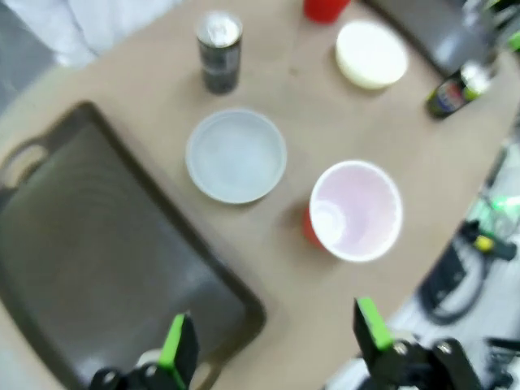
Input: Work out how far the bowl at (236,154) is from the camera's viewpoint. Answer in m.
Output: 0.350 meters.
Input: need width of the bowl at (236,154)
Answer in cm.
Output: 11.6 centimeters.
